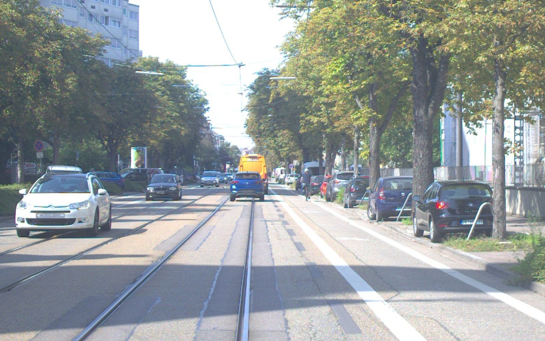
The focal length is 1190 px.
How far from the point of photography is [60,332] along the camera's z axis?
11287 millimetres

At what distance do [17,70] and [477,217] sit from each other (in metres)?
22.1

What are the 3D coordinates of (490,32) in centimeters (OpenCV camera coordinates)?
(397, -248, 2168)

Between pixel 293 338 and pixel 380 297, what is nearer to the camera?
pixel 293 338

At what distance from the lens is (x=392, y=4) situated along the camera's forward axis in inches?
1355

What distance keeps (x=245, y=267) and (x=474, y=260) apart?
5.21 meters

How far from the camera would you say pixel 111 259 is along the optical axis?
67.6ft

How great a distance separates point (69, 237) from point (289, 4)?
22227mm

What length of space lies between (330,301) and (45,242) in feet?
43.5

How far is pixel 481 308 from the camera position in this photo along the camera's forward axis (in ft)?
45.9

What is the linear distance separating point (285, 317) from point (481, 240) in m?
12.6

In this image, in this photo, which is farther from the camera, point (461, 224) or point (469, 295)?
point (461, 224)

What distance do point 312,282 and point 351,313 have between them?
374 cm

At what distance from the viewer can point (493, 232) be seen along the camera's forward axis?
27.4 metres

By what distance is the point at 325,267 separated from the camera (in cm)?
1949

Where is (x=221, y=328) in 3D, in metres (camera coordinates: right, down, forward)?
(-0.50, 1.54, 11.66)

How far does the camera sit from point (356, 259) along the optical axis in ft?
71.2

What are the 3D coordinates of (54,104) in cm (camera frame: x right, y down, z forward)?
(-1105, -331, 6067)

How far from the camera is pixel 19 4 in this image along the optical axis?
43.4 m

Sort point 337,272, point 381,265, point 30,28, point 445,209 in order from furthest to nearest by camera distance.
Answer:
point 30,28
point 445,209
point 381,265
point 337,272

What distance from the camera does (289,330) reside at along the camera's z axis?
11.7 m

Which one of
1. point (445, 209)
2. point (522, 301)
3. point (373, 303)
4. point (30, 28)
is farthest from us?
point (30, 28)

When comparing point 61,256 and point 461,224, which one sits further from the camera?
point 461,224
